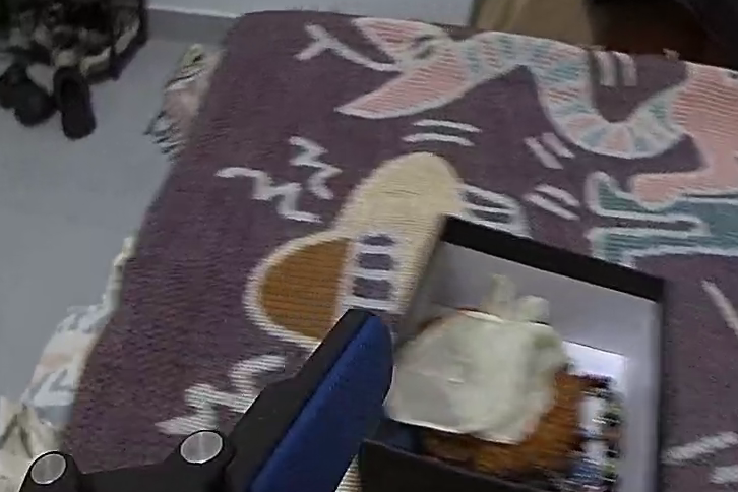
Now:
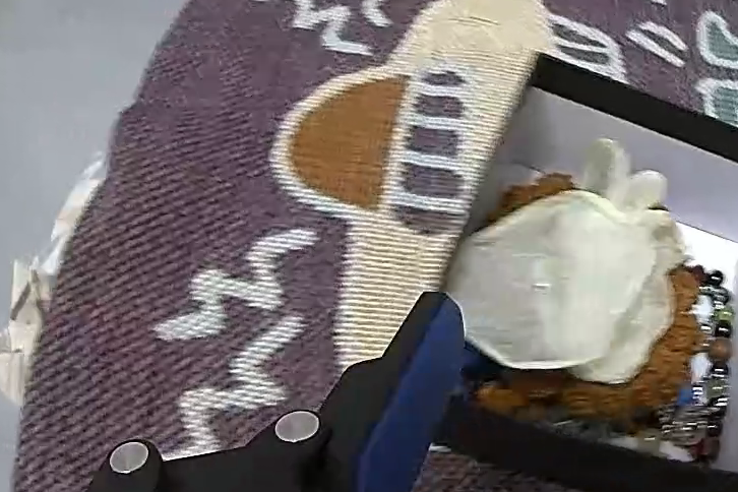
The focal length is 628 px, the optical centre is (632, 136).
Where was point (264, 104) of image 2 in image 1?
[237, 259]
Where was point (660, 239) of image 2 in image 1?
[544, 346]
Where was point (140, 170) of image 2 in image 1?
[144, 305]
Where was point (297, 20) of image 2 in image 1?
[258, 194]
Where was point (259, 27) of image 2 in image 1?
[229, 199]
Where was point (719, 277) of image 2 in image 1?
[606, 381]
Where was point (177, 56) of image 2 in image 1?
[164, 219]
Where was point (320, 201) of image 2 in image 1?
[286, 334]
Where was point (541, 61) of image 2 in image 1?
[450, 222]
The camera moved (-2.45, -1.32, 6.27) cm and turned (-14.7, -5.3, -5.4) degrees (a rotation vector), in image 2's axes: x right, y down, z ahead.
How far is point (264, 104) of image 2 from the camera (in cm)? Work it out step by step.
In image 1: (237, 259)
Lens distortion: too large to triangulate
Depth ≈ 21.1 cm
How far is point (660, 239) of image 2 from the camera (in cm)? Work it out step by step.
In image 1: (544, 346)
Lens distortion: too large to triangulate
Depth ≈ 17.6 cm
